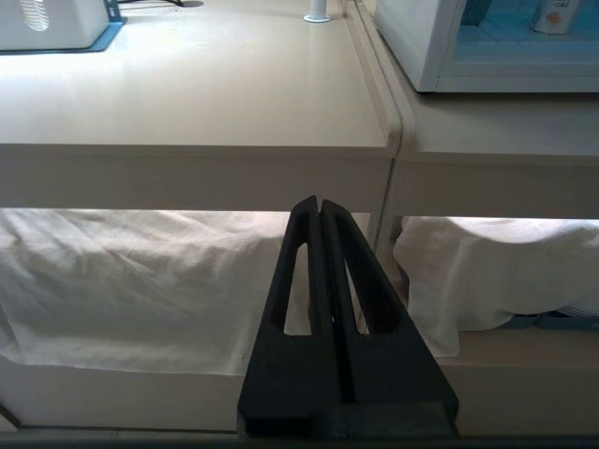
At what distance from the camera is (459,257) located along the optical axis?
76.9 cm

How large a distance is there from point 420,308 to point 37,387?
2.837ft

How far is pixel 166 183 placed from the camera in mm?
495

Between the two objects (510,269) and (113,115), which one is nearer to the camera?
(113,115)

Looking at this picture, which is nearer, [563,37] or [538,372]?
[563,37]

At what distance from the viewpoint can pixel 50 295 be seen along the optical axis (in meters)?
0.801

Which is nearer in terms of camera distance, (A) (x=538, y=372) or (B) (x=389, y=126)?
(B) (x=389, y=126)

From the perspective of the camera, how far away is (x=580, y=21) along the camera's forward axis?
25.04 inches

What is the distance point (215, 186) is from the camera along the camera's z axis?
0.499m

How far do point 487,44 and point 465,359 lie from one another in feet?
1.912

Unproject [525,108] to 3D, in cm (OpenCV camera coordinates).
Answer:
(29.4, -15.1, 54.3)

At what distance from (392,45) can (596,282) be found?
570 mm

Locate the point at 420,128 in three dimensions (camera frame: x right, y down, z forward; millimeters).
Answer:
(146, -117, 504)

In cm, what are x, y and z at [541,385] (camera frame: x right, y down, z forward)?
(50.3, 33.5, 86.1)

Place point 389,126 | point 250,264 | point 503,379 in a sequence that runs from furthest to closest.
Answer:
point 503,379 > point 250,264 > point 389,126

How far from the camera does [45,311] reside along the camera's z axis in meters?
0.810

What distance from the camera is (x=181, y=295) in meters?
0.783

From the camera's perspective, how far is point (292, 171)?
48.5 centimetres

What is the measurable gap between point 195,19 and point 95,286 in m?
0.570

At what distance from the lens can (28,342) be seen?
0.805m

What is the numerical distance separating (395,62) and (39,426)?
3.980 feet

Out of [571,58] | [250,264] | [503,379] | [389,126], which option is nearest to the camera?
[389,126]

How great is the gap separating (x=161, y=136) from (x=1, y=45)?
42.9 centimetres
